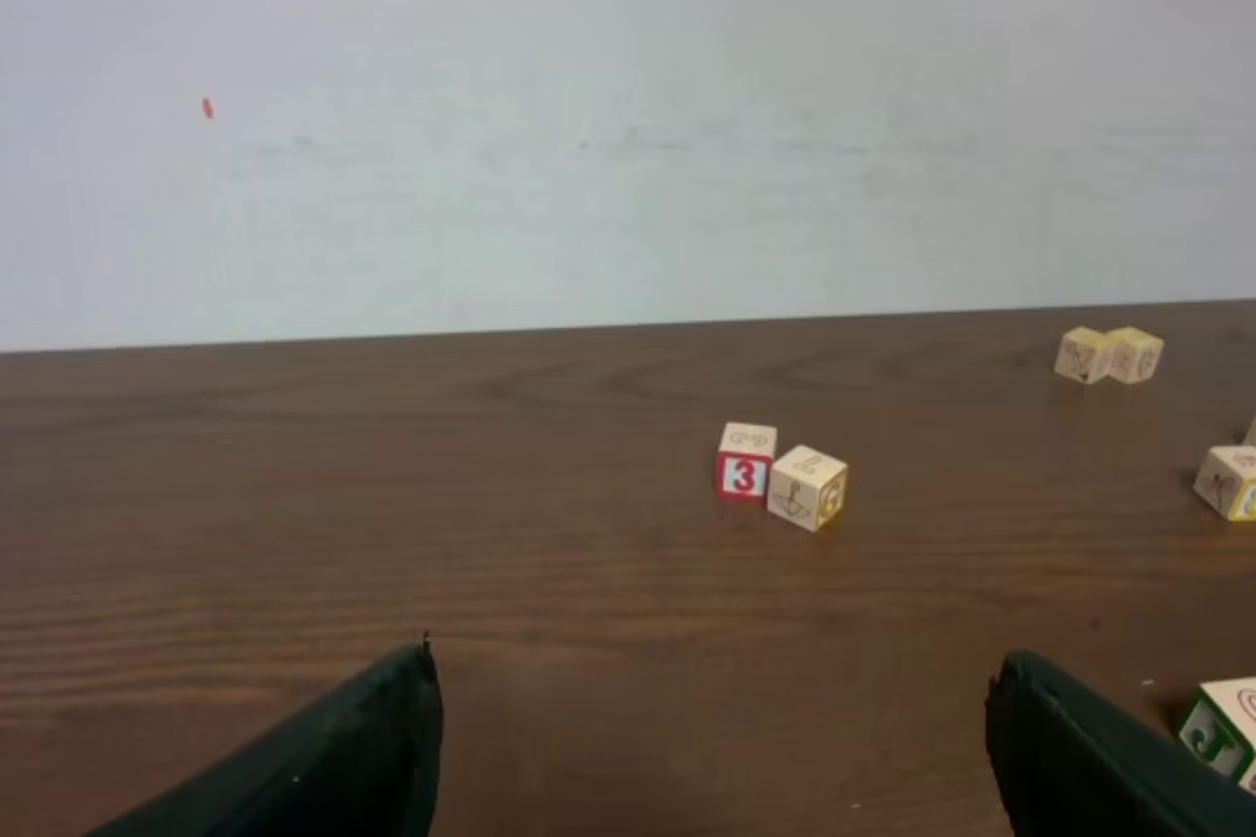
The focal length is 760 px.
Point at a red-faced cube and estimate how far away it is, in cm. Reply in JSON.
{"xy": [745, 454], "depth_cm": 40.4}
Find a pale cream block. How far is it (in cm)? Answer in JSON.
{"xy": [1252, 733], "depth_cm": 26.0}
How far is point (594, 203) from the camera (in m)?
0.567
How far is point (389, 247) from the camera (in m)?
0.554
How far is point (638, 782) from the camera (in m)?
0.268
